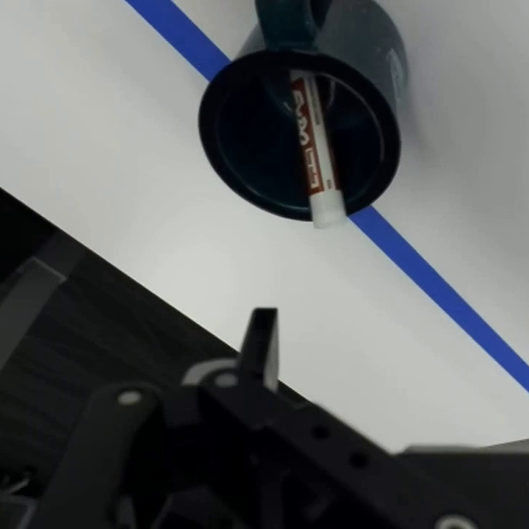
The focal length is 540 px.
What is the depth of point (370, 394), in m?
0.63
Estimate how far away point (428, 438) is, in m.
0.68
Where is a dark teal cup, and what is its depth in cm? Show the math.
Location: (329, 37)
Edge pixels: (200, 110), (397, 110)
Size in pixels = 397 - 200 = 197 px
Physical size ~ 9.8 cm
Depth = focal length * physical size / size in pixels = 540 * 9.8 / 197 = 26.9 cm
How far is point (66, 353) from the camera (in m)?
2.56
